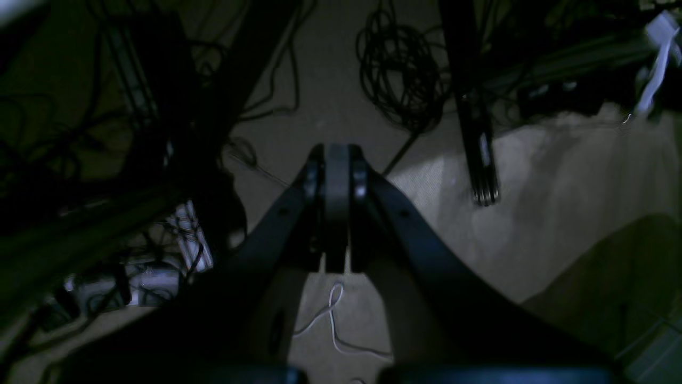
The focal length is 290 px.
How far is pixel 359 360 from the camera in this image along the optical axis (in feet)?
2.971

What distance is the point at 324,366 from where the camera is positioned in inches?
34.37
